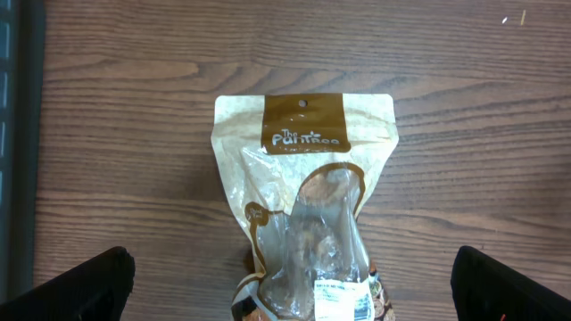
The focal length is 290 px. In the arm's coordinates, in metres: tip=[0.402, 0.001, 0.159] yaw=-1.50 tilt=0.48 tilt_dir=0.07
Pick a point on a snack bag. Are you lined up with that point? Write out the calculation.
Snack bag: at (304, 145)
Going straight down, the gripper lands at: (284, 207)
Gap right in the image ~ 0.016 m
Gap up in the image ~ 0.049 m
Image right, in the arm's axes = (cos(yaw), sin(yaw)) = (cos(-1.50), sin(-1.50)) = (0.071, -0.997)
Image up, in the arm's axes = (-sin(yaw), cos(yaw)) = (0.997, 0.071)
Move = gap right * image right + gap up * image up = 0.016 * (0.071, -0.997) + 0.049 * (0.997, 0.071) = (0.050, -0.012) m
Goal = tip + move = (0.402, 0.001) + (0.050, -0.012) = (0.452, -0.011) m
Distance to move = sqrt(0.050**2 + (-0.012)**2) = 0.051 m
Lined up (within 0.02 m)? 0.051 >= 0.02, so no
